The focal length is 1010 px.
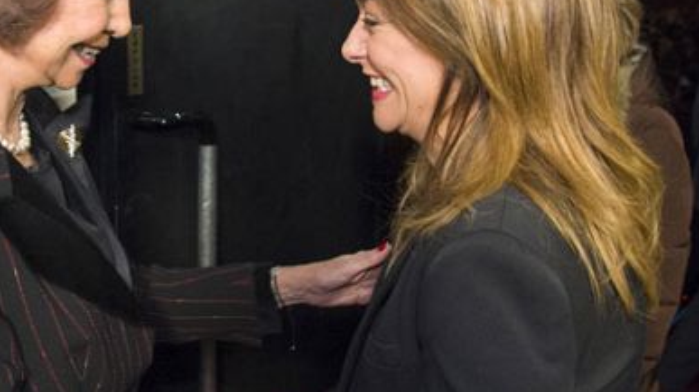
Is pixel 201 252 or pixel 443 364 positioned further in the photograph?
pixel 201 252

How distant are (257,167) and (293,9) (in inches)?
15.3

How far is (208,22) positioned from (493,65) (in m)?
1.33

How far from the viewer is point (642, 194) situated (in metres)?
1.13

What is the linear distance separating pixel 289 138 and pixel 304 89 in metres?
0.13

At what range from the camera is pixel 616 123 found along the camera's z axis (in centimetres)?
111

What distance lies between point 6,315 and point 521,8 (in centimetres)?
64

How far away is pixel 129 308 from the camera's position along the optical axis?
49.8 inches

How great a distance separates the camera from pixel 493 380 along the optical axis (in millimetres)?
952

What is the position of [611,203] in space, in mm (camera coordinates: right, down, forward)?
(266, 6, 1063)

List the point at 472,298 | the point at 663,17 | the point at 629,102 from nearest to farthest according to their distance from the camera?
1. the point at 472,298
2. the point at 629,102
3. the point at 663,17

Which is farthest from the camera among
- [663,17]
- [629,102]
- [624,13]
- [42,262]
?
[663,17]

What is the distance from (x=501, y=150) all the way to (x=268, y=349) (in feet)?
5.52

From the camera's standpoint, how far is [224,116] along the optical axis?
92.1 inches

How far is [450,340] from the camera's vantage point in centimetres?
96

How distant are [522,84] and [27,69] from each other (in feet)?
1.90

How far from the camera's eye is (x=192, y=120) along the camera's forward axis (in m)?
2.22

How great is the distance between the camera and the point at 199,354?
95.9 inches

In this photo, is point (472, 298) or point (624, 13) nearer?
point (472, 298)

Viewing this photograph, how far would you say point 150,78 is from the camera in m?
2.20

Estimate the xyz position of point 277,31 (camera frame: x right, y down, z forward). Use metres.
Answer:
(-0.17, -0.39, 2.39)

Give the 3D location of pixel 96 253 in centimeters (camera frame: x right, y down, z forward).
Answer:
(-31, 7, 120)

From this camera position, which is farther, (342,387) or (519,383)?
(342,387)
